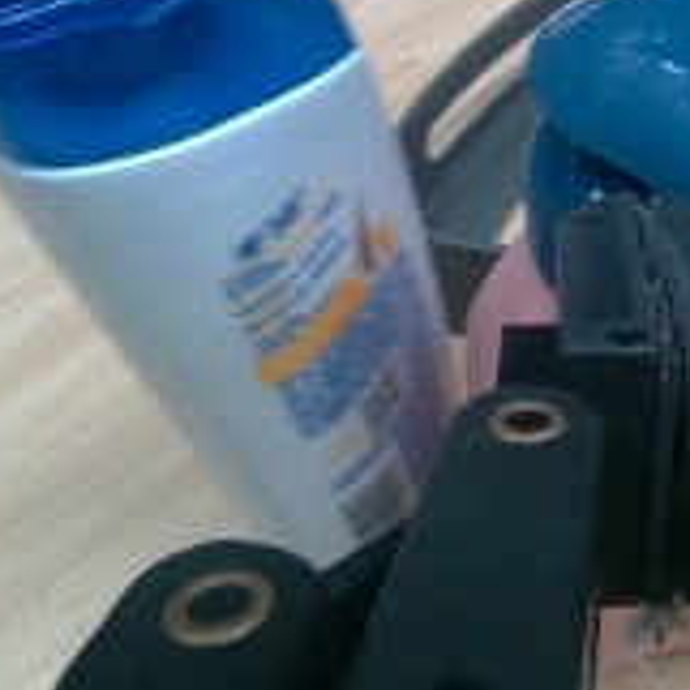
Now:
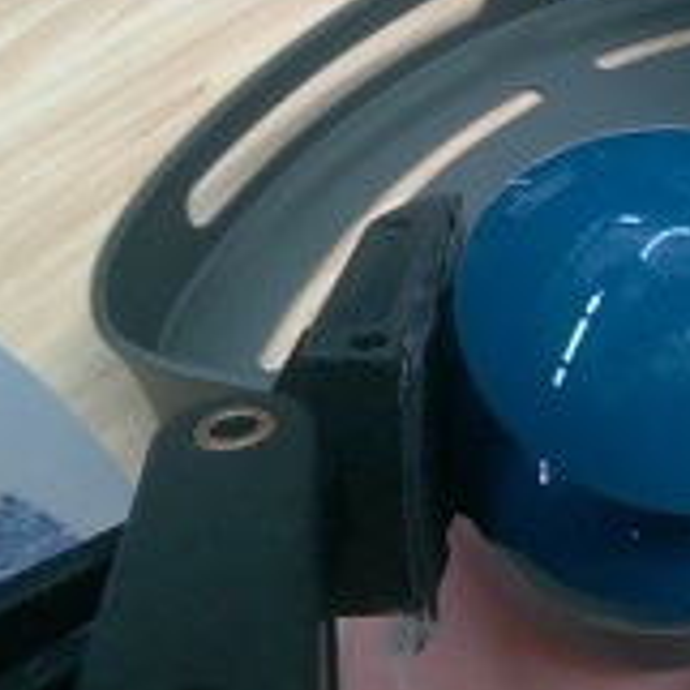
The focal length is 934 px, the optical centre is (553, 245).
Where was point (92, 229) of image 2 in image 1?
hidden
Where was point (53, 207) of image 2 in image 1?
hidden
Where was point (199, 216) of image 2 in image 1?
[433, 152]
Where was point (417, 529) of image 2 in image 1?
on the gripper
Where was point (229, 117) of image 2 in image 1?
[458, 69]
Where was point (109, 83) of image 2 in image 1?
hidden
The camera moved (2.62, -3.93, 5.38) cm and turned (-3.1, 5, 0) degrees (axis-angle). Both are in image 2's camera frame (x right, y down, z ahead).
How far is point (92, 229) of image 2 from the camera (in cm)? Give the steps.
Match in image 1: hidden, so can't triangulate
Estimated depth ~ 25.5 cm
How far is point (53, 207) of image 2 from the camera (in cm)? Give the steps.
Match in image 1: hidden, so can't triangulate
Estimated depth ~ 26.0 cm
